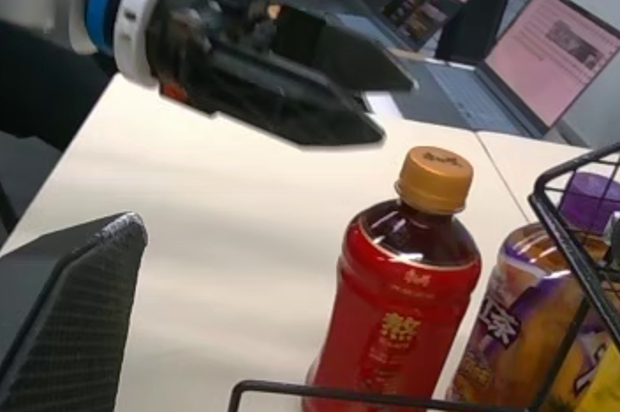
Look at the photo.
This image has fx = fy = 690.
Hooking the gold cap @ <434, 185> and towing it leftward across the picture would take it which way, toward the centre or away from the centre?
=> Toward the centre.
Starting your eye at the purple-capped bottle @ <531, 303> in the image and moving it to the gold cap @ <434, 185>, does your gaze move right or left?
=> Left.
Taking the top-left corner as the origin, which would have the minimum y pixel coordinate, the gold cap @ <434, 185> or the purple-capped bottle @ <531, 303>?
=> The gold cap.
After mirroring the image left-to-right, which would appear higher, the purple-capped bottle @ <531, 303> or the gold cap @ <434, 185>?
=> The gold cap.
